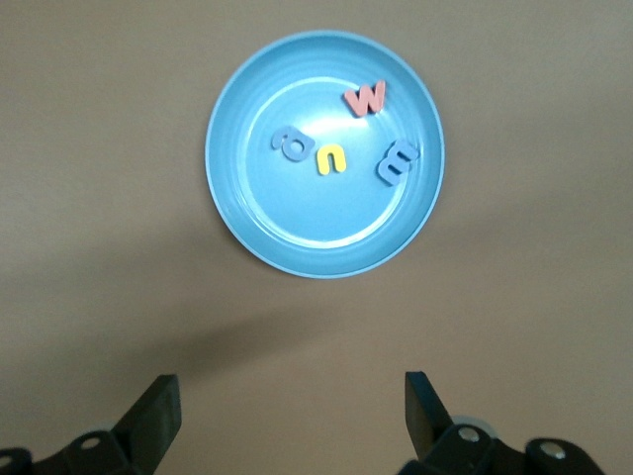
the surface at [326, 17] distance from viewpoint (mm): 317
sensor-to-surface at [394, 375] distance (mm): 382
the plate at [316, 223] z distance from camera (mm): 338
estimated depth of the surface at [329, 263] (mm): 336
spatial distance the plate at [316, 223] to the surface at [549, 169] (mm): 234
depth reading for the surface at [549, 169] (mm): 369
